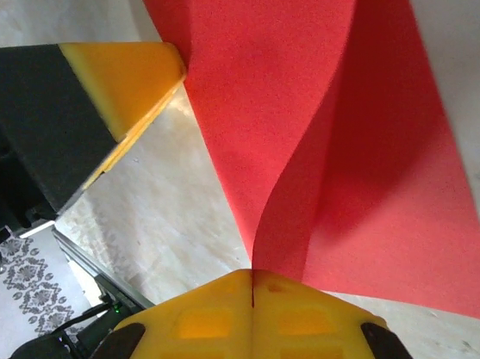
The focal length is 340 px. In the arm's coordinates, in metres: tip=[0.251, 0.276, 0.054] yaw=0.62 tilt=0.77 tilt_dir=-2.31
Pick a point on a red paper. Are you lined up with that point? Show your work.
Red paper: at (311, 87)
Going straight down, the gripper lands at: (332, 212)
Error right in the image ≈ -0.014 m
Error up in the image ≈ 0.042 m
Image right, in the arm's axes = (cos(yaw), sin(yaw)) = (cos(0.62), sin(0.62)) = (0.814, 0.581)
Image up, in the arm's axes = (-sin(yaw), cos(yaw)) = (-0.581, 0.814)
Move = error right × image right + error up × image up = -0.014 × (0.814, 0.581) + 0.042 × (-0.581, 0.814) = (-0.036, 0.026) m
New position = tip + move = (0.251, 0.276) + (-0.036, 0.026) = (0.215, 0.302) m
Length of the move = √((-0.036)² + 0.026²) = 0.044 m
Lined up (within 0.02 m)? 0.044 ≥ 0.02, so no
